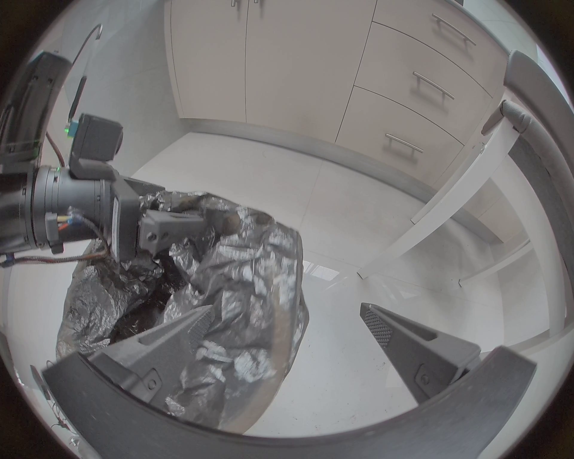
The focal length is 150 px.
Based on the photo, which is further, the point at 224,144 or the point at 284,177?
the point at 224,144

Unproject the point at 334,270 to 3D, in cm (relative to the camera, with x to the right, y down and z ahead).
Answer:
(12.3, 10.4, 38.0)

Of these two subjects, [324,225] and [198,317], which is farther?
[324,225]

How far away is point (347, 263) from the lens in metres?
0.396

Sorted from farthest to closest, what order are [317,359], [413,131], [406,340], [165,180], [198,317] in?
[165,180] > [413,131] > [317,359] > [198,317] > [406,340]

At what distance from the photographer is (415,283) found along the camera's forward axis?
0.379 m

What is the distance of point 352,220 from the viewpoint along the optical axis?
47.7 cm

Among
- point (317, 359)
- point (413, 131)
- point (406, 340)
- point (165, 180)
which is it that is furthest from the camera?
point (165, 180)

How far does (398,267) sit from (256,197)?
0.497 meters

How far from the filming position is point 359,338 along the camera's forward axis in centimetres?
29.3

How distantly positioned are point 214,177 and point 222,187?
6.7cm

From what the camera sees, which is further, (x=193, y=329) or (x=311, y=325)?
(x=311, y=325)

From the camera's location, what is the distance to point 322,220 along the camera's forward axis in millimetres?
464

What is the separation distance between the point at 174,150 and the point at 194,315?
845 millimetres

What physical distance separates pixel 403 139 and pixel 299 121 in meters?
0.378

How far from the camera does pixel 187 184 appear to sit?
1.595 ft

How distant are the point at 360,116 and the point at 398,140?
0.155 metres

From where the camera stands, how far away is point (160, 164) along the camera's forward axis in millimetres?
538

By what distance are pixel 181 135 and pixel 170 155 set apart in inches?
7.40

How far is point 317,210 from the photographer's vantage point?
0.483 metres

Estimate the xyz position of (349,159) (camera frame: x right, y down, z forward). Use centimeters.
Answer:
(27.6, -30.9, 61.4)

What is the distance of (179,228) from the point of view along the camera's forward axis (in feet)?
0.366

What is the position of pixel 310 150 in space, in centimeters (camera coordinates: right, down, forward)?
(10.6, -35.9, 64.6)
